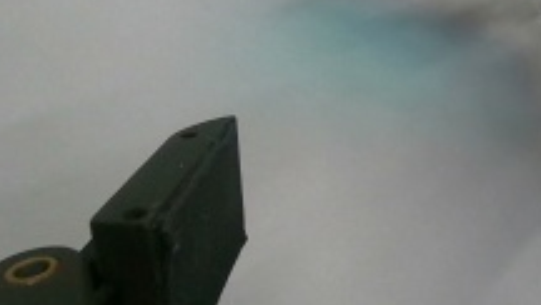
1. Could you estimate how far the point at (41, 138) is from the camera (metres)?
It's roughly 0.169 metres from the lens.
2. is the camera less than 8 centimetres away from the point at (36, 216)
No
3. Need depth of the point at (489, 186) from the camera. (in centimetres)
Approximately 23.7 centimetres.
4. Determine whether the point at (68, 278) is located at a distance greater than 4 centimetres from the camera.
Yes
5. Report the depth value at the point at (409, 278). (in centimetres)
19.7 centimetres.
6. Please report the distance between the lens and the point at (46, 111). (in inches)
That's 6.8 inches.
